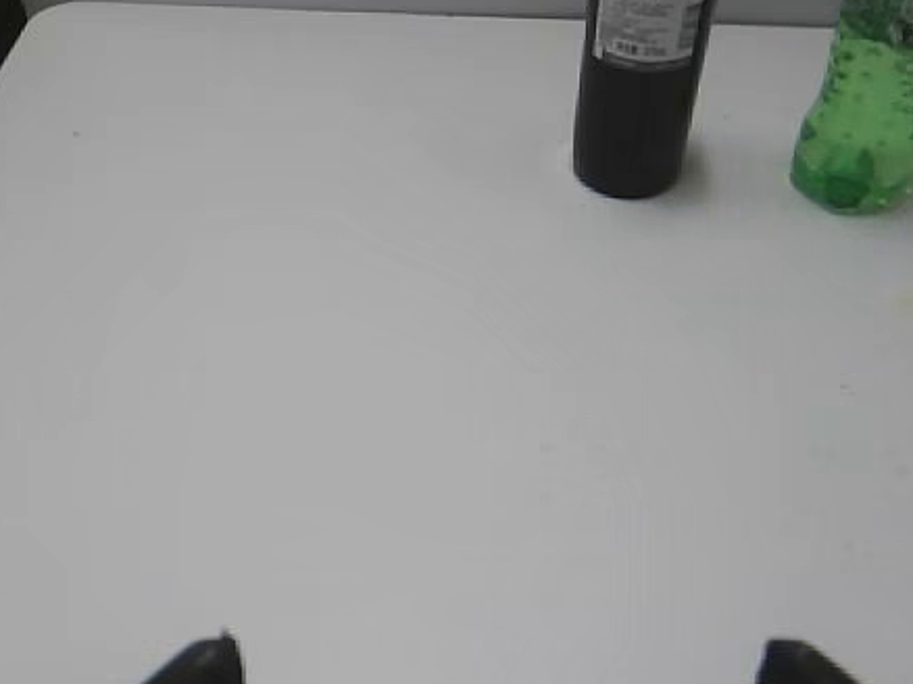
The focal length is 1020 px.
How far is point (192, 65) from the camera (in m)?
0.601
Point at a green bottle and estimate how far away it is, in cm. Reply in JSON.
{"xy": [880, 88], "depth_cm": 48.2}
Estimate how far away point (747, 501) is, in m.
0.414
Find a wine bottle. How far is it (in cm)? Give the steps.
Location: (640, 80)
Opposite edges: (580, 77), (696, 89)
Apparent size = sqrt((696 - 580)**2 + (89 - 77)**2) = 117 px
Real size ~ 5.6 cm
Depth = focal length * real size / apparent size = 1020 * 5.6 / 117 = 48.8 cm
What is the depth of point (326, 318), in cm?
47.3
